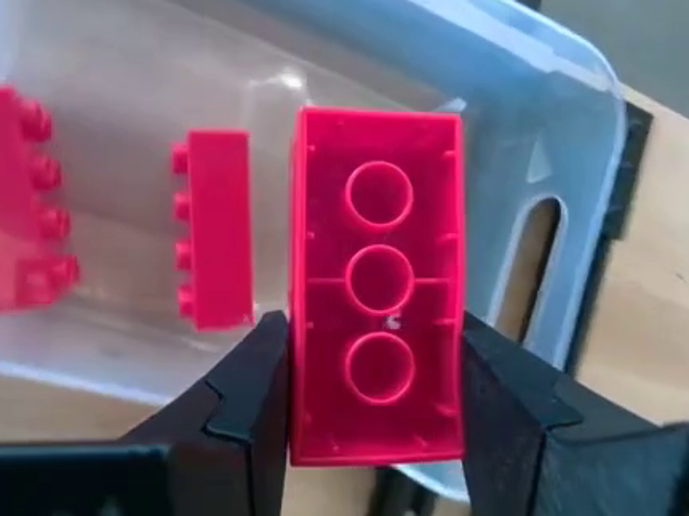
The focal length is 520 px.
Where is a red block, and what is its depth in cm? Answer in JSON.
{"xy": [379, 248], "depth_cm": 8.9}
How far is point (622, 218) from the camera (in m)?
0.248
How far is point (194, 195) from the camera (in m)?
0.163
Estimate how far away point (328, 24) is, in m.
0.206
